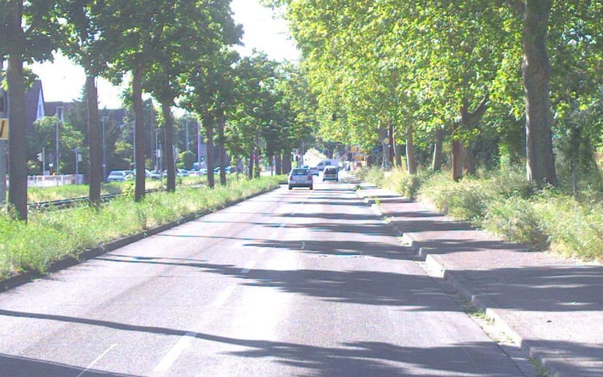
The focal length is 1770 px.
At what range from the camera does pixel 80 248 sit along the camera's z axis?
26780mm

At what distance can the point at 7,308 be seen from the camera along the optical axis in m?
18.8

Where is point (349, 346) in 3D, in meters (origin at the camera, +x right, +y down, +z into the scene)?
(0.40, 1.29, 14.57)

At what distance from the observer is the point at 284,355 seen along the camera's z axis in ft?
45.8

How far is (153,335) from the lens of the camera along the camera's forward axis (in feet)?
51.5

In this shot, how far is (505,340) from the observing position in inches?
587

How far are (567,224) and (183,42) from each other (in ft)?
83.0

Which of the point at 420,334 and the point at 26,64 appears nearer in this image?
the point at 420,334

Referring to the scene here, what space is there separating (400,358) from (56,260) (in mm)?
11523

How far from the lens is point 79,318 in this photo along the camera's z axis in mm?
17442

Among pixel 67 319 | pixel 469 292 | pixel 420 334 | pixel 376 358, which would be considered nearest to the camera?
pixel 376 358

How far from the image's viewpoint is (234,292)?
67.9ft

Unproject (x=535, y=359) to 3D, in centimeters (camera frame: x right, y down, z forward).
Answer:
(180, 130, 1354)

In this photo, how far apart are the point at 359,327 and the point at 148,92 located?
35730mm

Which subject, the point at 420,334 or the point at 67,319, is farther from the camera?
the point at 67,319

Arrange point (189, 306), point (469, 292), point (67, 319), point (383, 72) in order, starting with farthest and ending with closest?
point (383, 72), point (469, 292), point (189, 306), point (67, 319)

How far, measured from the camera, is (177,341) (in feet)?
49.6

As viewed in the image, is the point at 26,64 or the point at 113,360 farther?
the point at 26,64

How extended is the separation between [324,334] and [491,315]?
8.49ft

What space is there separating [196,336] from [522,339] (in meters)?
2.84

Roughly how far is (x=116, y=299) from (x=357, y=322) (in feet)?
12.7

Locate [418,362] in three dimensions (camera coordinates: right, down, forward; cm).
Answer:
(89, 132, 1343)

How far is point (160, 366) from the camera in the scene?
43.6 ft
